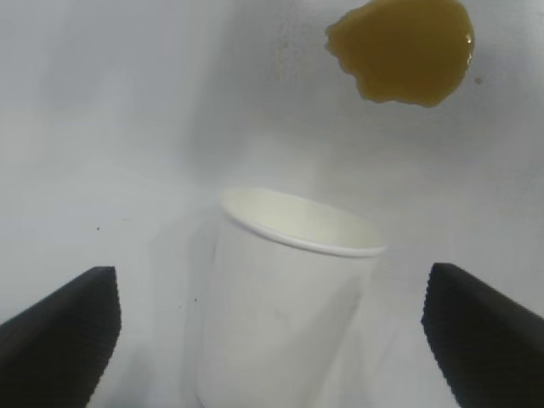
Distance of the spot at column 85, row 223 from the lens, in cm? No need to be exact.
21 centimetres
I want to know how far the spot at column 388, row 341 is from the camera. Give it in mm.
187 millimetres
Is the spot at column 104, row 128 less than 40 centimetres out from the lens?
yes
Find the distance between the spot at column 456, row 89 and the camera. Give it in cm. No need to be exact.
19 centimetres
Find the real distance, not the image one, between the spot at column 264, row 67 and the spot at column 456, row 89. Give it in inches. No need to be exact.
3 inches
